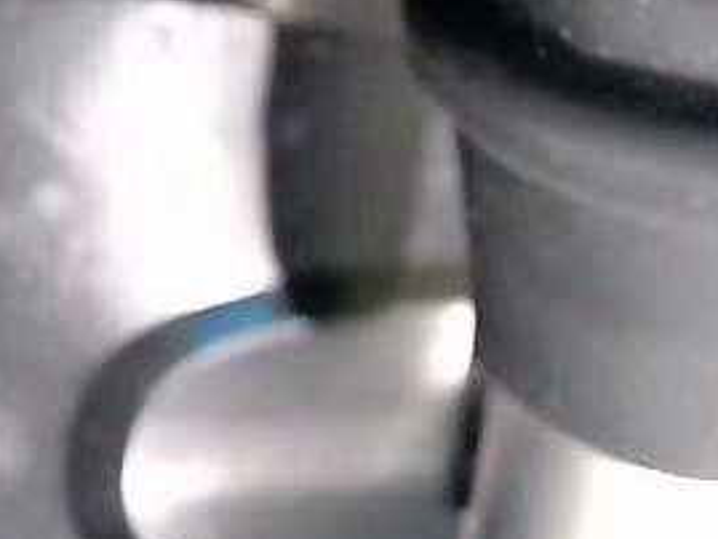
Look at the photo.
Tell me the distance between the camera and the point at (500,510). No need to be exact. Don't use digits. ninety-nine millimetres
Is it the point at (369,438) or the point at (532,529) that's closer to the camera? the point at (532,529)
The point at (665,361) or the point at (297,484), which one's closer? the point at (665,361)
